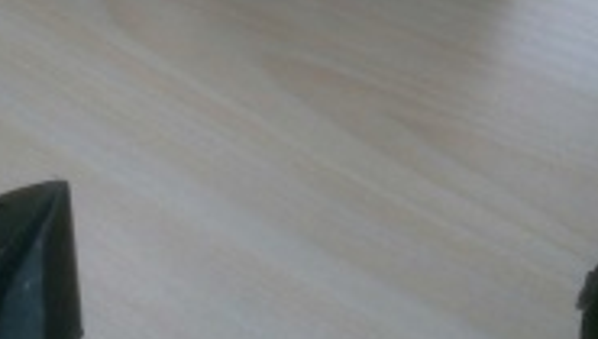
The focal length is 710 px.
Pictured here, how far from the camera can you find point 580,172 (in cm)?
19.3

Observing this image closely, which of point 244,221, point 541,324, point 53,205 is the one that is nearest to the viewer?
point 53,205

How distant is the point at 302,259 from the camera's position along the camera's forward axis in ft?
0.582

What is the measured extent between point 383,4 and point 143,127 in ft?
0.306

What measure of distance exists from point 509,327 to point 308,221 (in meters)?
0.056

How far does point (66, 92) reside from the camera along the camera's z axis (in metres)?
0.221

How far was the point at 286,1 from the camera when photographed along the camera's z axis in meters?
0.246

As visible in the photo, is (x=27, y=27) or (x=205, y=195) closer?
(x=205, y=195)

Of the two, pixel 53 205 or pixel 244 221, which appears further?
pixel 244 221

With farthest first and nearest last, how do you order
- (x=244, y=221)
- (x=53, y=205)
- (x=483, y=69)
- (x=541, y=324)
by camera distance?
(x=483, y=69) > (x=244, y=221) > (x=541, y=324) > (x=53, y=205)

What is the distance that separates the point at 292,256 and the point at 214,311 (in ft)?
0.079

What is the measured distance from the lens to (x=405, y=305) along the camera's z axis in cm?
16.8

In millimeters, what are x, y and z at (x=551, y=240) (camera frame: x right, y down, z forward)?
(63, 18, 179)

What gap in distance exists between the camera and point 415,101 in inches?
8.36

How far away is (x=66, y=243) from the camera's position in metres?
0.089

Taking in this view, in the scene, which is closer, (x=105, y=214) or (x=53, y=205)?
(x=53, y=205)

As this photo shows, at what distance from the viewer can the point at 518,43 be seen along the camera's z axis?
0.745 ft

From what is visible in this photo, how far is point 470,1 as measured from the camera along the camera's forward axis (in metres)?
0.242

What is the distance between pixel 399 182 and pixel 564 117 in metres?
0.054

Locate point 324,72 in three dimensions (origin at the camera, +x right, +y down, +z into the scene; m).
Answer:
(0.008, -0.030, 0.221)

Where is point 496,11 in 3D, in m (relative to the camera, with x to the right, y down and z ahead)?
(0.066, -0.053, 0.238)

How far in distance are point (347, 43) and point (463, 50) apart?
0.037 meters

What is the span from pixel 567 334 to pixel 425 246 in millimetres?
38
